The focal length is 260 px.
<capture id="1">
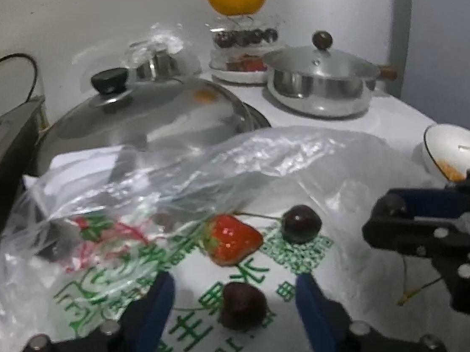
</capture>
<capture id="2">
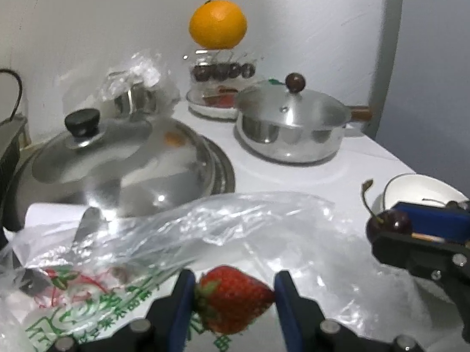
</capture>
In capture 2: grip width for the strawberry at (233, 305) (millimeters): 31
